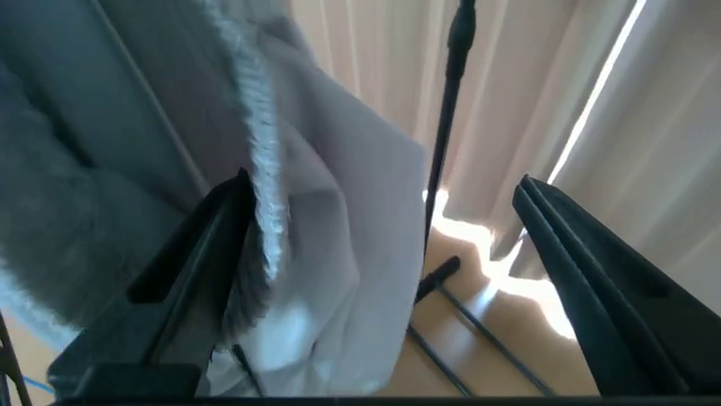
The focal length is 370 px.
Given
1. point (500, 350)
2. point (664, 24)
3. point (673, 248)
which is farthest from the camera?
point (500, 350)

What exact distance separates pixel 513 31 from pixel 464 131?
0.944 ft

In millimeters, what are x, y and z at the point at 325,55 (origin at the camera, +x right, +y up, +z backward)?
(-108, 482, -1189)

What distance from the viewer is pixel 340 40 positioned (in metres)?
1.077

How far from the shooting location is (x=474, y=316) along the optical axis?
99.4 cm

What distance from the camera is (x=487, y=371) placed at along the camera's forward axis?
2.983ft

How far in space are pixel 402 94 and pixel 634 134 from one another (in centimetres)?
56.7

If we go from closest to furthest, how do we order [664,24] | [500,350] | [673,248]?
[664,24] → [673,248] → [500,350]

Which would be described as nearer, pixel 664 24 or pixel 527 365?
pixel 664 24

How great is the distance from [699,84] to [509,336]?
0.694 metres

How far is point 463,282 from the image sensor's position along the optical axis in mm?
1054

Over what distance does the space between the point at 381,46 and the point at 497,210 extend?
1.790ft

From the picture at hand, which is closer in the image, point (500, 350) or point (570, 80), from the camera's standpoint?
point (570, 80)

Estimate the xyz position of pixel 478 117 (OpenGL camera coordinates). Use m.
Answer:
(0.285, 0.204, -0.868)

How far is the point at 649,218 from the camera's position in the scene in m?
0.694

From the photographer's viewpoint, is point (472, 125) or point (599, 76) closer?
point (599, 76)

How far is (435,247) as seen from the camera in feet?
3.728

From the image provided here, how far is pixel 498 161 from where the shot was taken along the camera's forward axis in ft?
2.965

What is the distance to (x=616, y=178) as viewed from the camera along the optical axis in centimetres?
70.1

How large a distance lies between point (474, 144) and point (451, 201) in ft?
0.830

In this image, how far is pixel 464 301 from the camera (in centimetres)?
102.5

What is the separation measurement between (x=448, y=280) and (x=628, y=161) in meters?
0.551

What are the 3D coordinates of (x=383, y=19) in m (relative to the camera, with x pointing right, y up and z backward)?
(0.063, 0.456, -0.902)
